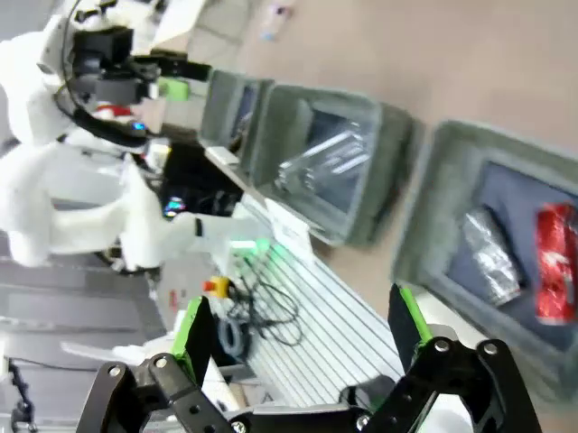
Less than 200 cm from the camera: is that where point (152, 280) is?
no
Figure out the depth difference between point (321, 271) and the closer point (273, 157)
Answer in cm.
13.6
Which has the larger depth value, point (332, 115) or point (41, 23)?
point (41, 23)
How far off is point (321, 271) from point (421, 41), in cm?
56.4
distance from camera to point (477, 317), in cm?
36.1
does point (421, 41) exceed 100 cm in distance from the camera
no
